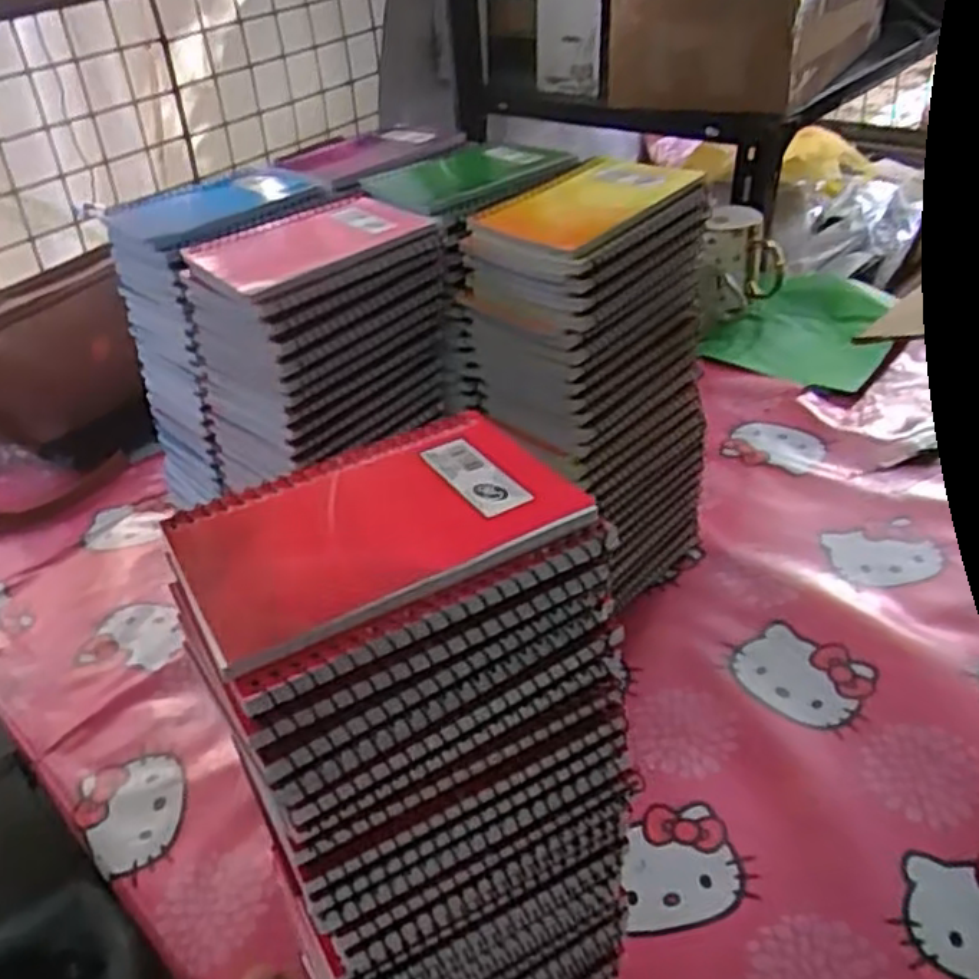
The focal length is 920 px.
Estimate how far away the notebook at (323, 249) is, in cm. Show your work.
Endpoints: (207, 285), (424, 217)
Actual size ≈ 13.6 cm
Size in pixels = √((424 - 207)² + (285 - 217)²) = 227 px
Depth = focal length × actual size / size in pixels = 920 × 13.6 / 227 = 55.1 cm
